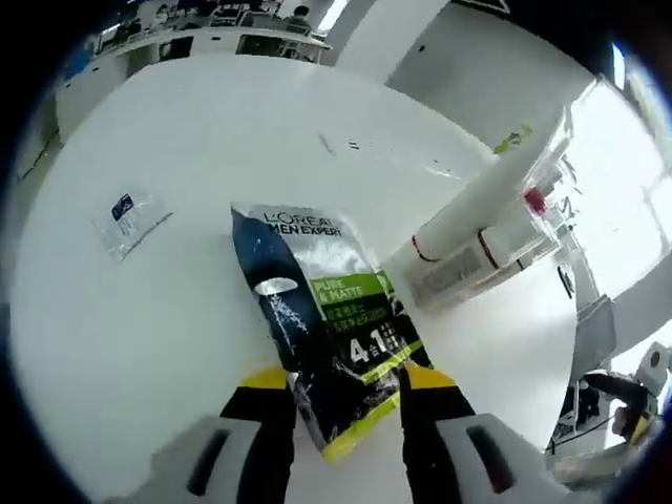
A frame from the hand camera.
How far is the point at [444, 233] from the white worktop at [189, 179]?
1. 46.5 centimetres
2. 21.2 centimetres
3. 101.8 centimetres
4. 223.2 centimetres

2

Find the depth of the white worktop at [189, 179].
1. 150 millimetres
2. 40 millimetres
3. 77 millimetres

1

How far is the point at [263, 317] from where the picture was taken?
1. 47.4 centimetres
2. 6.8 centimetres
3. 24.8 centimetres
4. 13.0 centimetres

4

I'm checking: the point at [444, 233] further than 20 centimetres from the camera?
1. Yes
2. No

2

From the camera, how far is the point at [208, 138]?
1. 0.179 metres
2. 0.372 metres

1

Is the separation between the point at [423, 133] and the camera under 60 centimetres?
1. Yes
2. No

1

